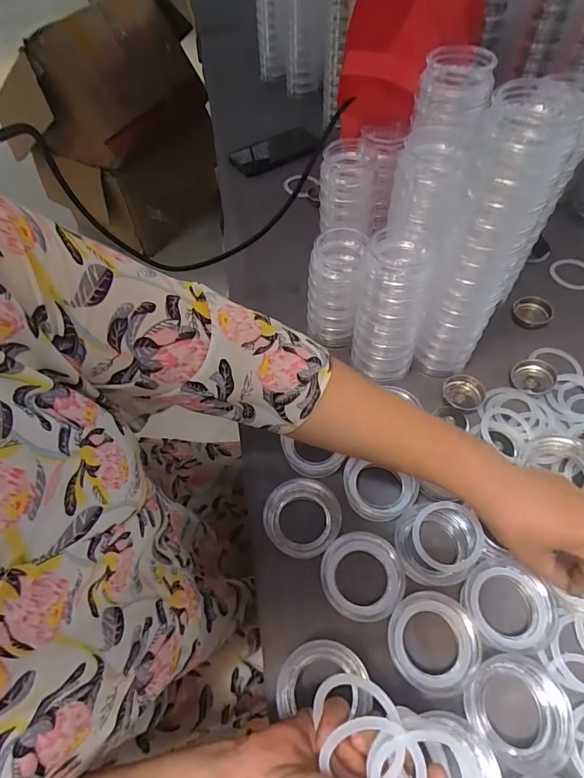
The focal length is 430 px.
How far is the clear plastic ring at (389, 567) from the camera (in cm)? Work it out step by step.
Opposite edges: (362, 531), (362, 622)
Physical span: about 7.8 cm
Span in the image = 622 - 531 = 91 px
Depth = focal length * physical span / span in the image = 430 * 7.8 / 91 = 36.9 cm
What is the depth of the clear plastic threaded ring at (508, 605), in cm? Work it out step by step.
Opposite edges: (461, 603), (556, 604)
Physical span: about 7.7 cm
Span in the image = sqrt((556 - 461)^2 + (604 - 603)^2) = 95 px
Depth = focal length * physical span / span in the image = 430 * 7.7 / 95 = 34.9 cm
